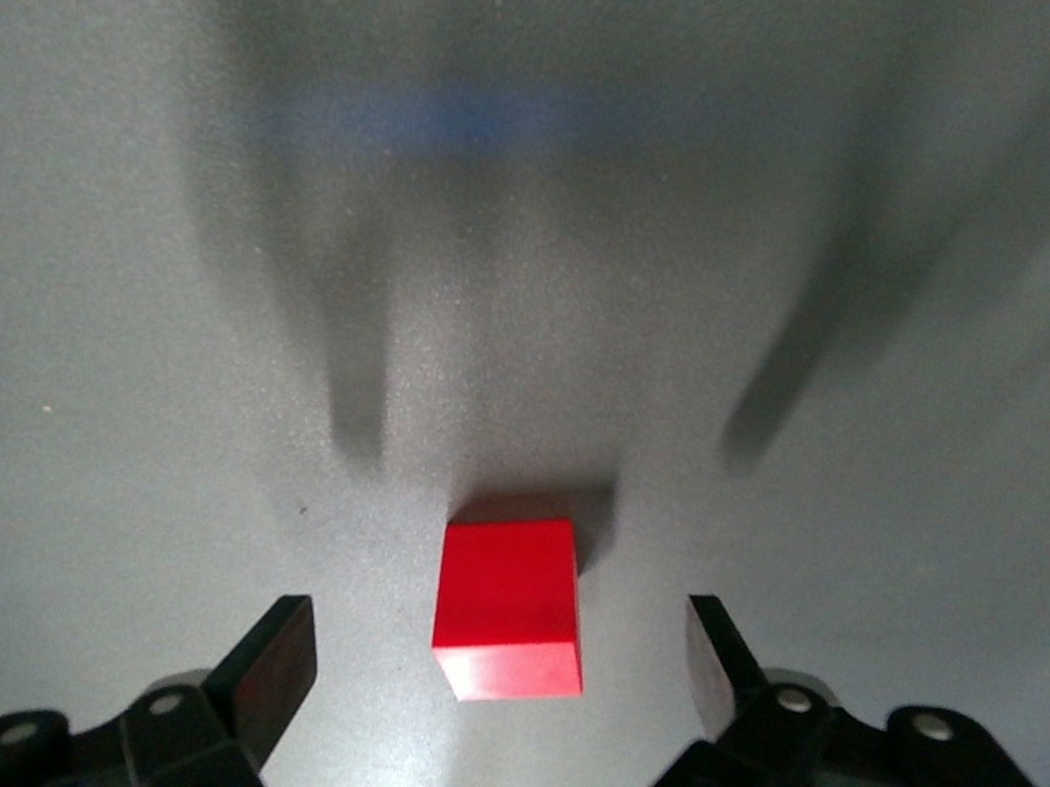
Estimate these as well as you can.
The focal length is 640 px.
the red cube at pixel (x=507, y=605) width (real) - 1.4 in
